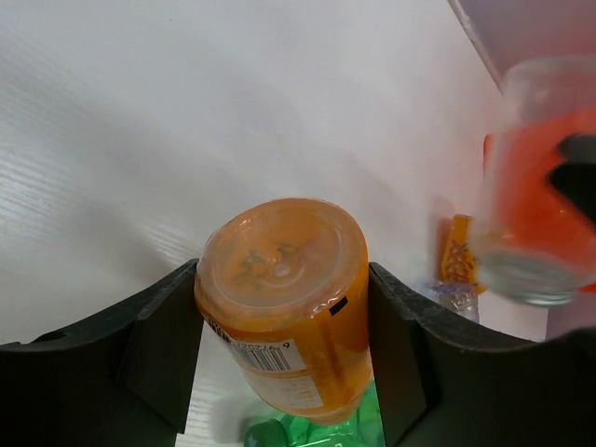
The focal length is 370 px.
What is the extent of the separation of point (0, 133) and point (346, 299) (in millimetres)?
189

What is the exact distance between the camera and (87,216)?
0.202 meters

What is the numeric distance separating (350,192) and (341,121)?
6.7cm

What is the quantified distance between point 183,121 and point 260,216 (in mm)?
135

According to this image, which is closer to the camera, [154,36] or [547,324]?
[154,36]

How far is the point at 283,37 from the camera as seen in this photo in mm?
298

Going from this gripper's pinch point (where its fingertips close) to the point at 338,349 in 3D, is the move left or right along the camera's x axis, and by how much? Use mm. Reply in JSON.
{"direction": "right", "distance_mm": 18}

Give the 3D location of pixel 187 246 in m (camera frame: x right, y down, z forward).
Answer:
(-0.074, 0.011, 0.240)

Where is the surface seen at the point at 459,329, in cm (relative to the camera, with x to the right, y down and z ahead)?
(3.4, 2.2, 7.9)

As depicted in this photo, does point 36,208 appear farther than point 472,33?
No

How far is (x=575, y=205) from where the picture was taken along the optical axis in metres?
0.168

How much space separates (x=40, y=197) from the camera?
0.188 m

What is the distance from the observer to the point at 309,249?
12.2cm

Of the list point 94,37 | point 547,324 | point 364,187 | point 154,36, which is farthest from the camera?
point 547,324

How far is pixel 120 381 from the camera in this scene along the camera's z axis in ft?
0.251

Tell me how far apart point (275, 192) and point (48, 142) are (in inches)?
5.93

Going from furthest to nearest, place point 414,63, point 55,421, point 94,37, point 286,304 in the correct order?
1. point 414,63
2. point 94,37
3. point 286,304
4. point 55,421

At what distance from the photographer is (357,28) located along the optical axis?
0.361m

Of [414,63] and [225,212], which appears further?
[414,63]

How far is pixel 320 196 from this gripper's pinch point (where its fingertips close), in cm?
17.9

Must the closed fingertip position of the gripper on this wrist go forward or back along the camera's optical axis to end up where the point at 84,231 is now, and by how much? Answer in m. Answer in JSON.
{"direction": "forward", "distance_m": 0.051}

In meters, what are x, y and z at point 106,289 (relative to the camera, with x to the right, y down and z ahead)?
(-0.111, 0.034, 0.207)

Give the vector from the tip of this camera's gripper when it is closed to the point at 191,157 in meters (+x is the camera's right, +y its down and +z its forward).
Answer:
(-0.067, -0.064, 0.094)

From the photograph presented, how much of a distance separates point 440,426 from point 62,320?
197mm

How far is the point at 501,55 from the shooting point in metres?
0.585

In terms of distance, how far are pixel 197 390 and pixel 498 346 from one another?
0.224 metres

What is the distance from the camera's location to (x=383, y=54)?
38.8 centimetres
